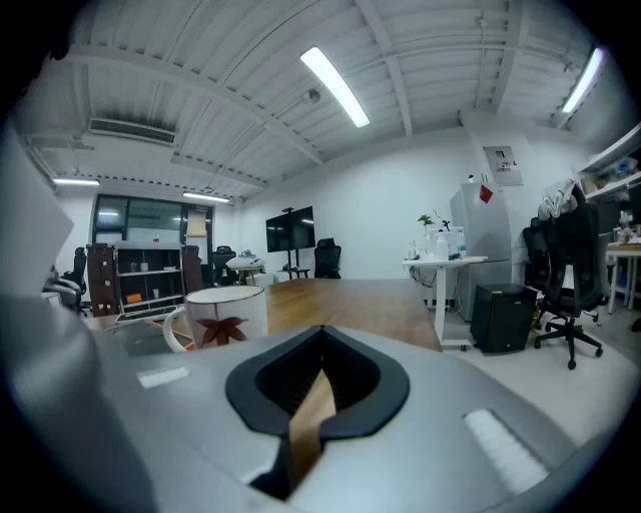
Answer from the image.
I'd like the distance from the camera to the spot at (281, 242). Give it in m. -> 2.94 m
The spot at (285, 183) — depth? Give it in m. -> 3.43 m
Check if the spot at (360, 259) is closer to camera than the spot at (272, 195). -> Yes
Say how far the spot at (281, 242) is from the spot at (272, 195). Give it in m. -> 1.54 m
In this image, is the spot at (428, 158) over 3 m away from the camera? -> No
how far away is the spot at (428, 158) from the spot at (244, 123)
Give it in m. -> 2.90 m
Please determine how far apart the spot at (285, 183) and the spot at (405, 253) are. Give it in m. -> 3.04 m
Give me the range from the camera to the spot at (405, 253). Give it in m. -> 2.08 m
